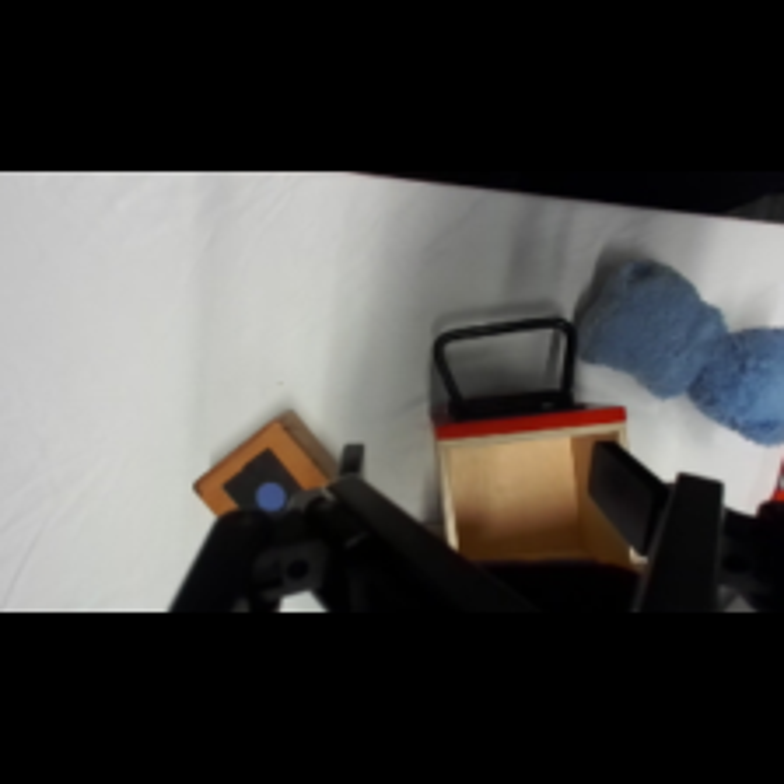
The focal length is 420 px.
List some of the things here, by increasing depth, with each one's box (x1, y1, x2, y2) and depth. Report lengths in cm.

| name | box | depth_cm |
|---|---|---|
| blue fluffy ball | [690, 329, 784, 444] | 27.8 |
| blue fluffy ball | [581, 262, 728, 399] | 28.7 |
| orange wooden block | [196, 413, 336, 518] | 32.1 |

